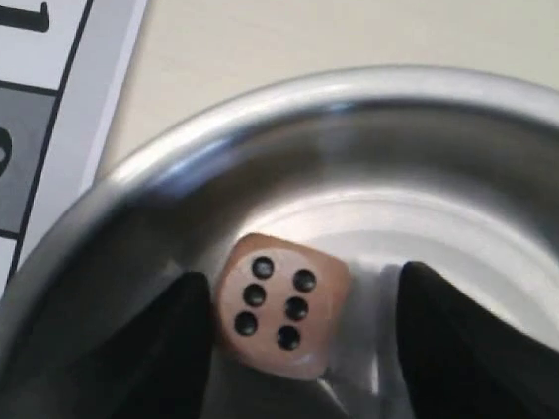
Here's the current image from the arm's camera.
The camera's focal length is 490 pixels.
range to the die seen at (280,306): 0.11 meters
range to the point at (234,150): 0.12 meters
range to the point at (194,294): 0.10 meters
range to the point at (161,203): 0.12 meters
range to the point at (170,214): 0.12 meters
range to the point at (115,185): 0.11 meters
